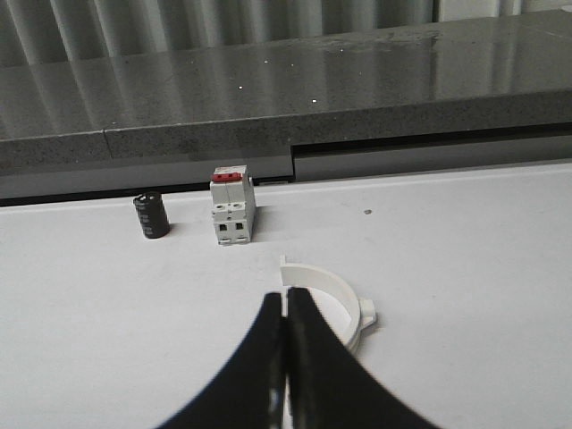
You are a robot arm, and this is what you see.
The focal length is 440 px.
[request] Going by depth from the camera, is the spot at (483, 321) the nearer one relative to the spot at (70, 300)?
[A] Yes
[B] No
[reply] A
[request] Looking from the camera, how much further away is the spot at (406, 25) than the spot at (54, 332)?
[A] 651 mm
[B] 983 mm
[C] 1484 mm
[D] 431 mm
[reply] A
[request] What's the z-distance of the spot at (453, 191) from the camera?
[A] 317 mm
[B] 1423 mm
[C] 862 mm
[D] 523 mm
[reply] D
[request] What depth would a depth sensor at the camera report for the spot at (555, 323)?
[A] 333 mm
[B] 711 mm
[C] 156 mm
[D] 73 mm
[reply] A
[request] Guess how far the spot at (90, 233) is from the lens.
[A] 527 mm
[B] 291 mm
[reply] A
